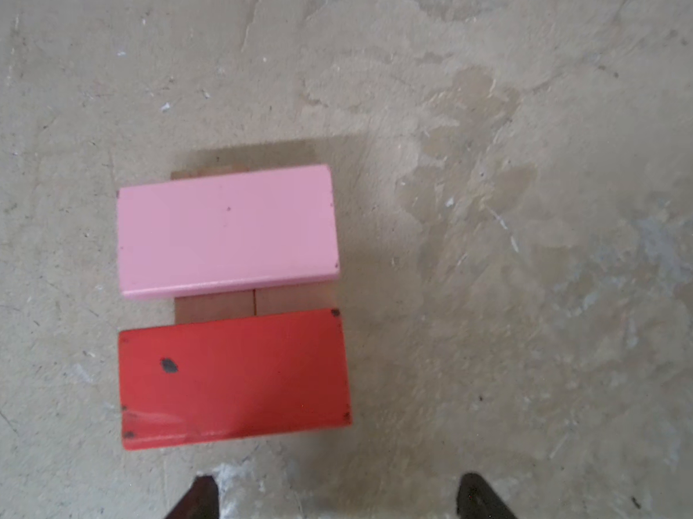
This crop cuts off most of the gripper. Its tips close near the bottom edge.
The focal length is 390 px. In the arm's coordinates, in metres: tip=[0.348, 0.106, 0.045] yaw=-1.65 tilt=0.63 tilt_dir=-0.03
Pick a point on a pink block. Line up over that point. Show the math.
Pink block: pixel (219, 233)
Going straight down, the gripper lands at: (335, 460)
Offset right in the image ≈ -0.030 m
Offset up in the image ≈ 0.063 m
Image right, in the arm's axes = (cos(yaw), sin(yaw)) = (cos(-1.65), sin(-1.65)) = (-0.079, -0.997)
Image up, in the arm's axes = (-sin(yaw), cos(yaw)) = (0.997, -0.079)
Move = offset right × image right + offset up × image up = -0.030 × (-0.079, -0.997) + 0.063 × (0.997, -0.079) = (0.065, 0.025) m
New position = tip + move = (0.348, 0.106) + (0.065, 0.025) = (0.413, 0.131) m
Distance to move = √(0.065² + 0.025²) = 0.070 m
Already lined up (within 0.02 m)? 0.070 ≥ 0.02, so no
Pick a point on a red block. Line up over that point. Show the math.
Red block: pixel (250, 376)
Going straight down, the gripper lands at: (335, 460)
Offset right in the image ≈ -0.020 m
Offset up in the image ≈ 0.027 m
Image right, in the arm's axes = (cos(yaw), sin(yaw)) = (cos(-1.65), sin(-1.65)) = (-0.079, -0.997)
Image up, in the arm's axes = (-sin(yaw), cos(yaw)) = (0.997, -0.079)
Move = offset right × image right + offset up × image up = -0.020 × (-0.079, -0.997) + 0.027 × (0.997, -0.079) = (0.028, 0.018) m
New position = tip + move = (0.348, 0.106) + (0.028, 0.018) = (0.376, 0.124) m
Distance to move = √(0.028² + 0.018²) = 0.033 m
Already lined up (within 0.02 m)? 0.033 ≥ 0.02, so no
